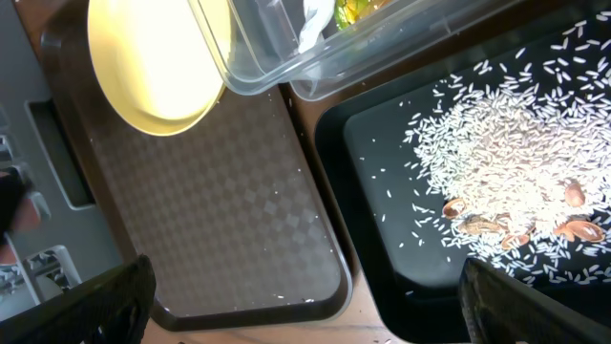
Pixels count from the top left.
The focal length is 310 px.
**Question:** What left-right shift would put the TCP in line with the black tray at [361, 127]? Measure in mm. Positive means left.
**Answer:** -45

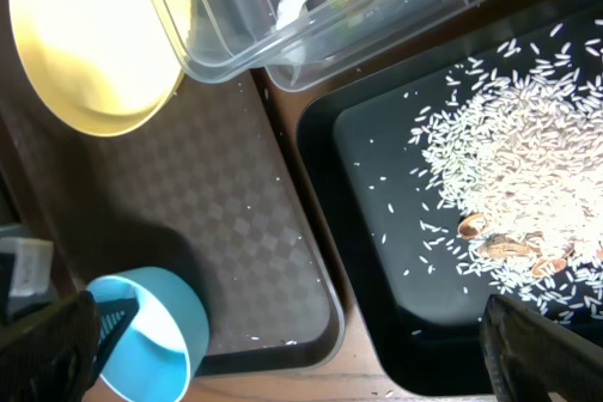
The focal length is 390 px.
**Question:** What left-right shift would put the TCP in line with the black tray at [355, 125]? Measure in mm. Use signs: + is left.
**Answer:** -44

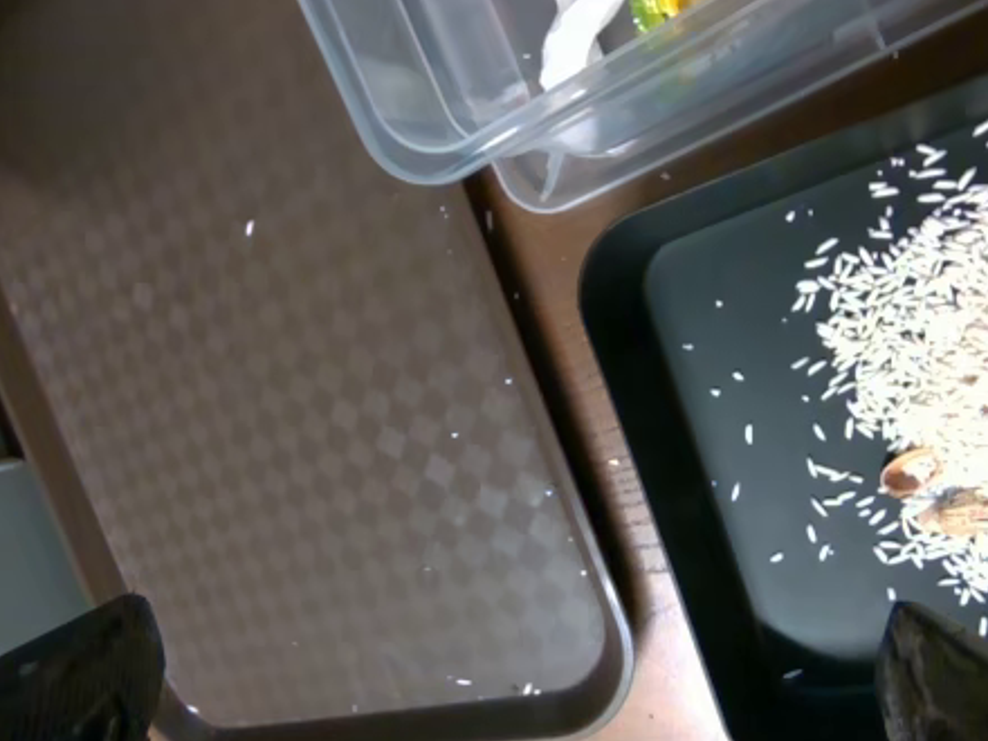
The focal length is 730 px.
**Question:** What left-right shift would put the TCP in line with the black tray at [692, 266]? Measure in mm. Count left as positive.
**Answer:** -58

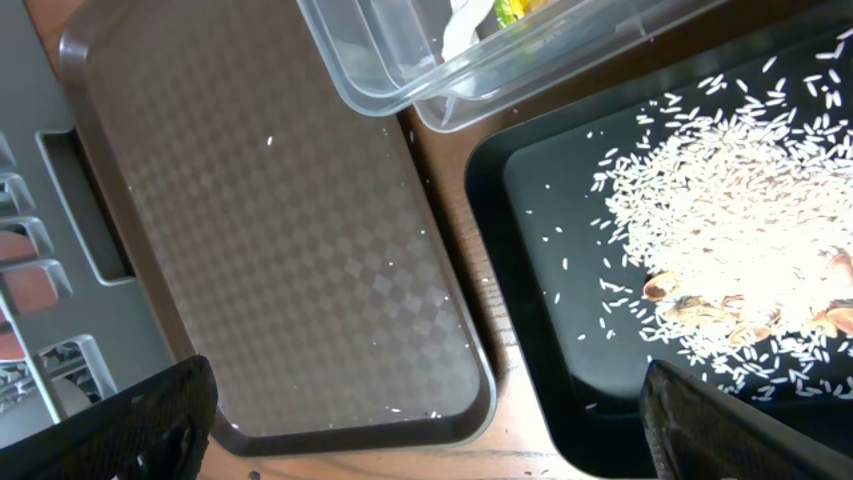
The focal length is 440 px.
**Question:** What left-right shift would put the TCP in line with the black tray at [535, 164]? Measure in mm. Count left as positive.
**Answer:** -60

